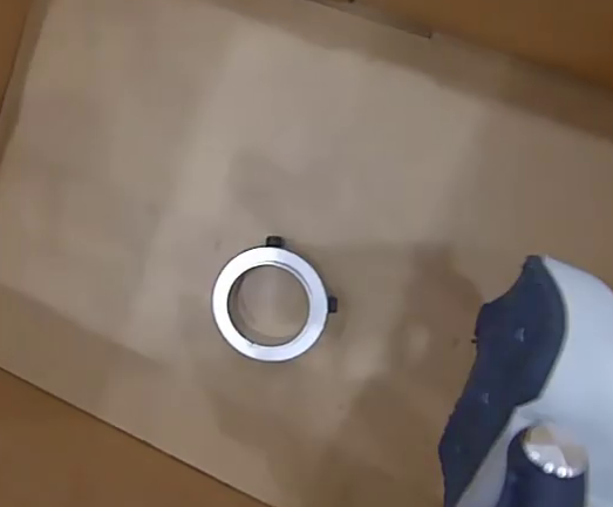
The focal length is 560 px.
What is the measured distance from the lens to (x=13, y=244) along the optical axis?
0.867 feet

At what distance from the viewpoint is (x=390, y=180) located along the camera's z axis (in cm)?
23.6

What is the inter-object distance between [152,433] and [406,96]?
0.19 metres

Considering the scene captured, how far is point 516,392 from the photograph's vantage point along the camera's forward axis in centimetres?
8.2

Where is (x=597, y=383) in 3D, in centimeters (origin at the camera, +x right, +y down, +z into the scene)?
(3.8, 1.7, 7.6)

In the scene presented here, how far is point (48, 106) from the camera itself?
25.4cm

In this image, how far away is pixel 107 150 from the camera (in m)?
0.25

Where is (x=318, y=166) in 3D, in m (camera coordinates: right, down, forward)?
(0.003, -0.036, 0.240)

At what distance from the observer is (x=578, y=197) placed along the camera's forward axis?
22.7cm

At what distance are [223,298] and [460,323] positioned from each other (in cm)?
9.9

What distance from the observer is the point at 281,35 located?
0.24 m

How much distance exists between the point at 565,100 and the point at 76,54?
8.24 inches

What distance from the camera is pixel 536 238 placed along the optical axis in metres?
0.23

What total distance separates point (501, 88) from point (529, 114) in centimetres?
1.5

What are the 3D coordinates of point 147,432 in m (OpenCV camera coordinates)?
(-0.080, 0.089, 0.264)

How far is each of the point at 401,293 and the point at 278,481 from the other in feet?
0.34

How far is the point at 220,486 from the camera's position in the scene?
25.8 centimetres

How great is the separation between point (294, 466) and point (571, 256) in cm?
14.9
